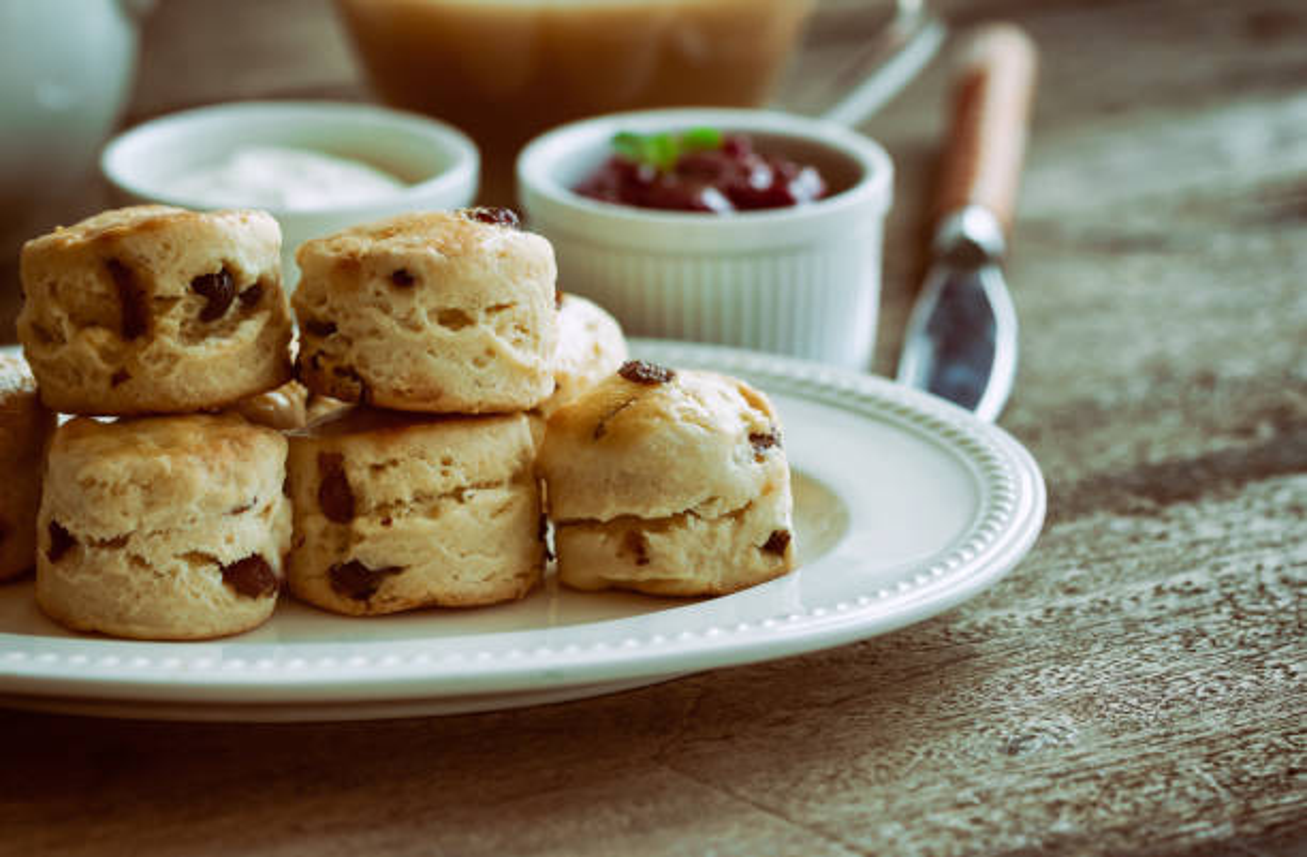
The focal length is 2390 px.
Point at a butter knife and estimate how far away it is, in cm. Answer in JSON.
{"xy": [977, 234], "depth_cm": 60.5}
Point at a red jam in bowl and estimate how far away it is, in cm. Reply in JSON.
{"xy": [707, 180], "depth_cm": 55.9}
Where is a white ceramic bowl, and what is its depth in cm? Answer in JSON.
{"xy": [306, 129], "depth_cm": 61.2}
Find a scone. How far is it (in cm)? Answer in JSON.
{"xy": [154, 310], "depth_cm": 42.6}
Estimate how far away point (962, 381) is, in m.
0.545
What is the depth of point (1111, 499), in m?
0.508
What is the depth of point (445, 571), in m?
0.438
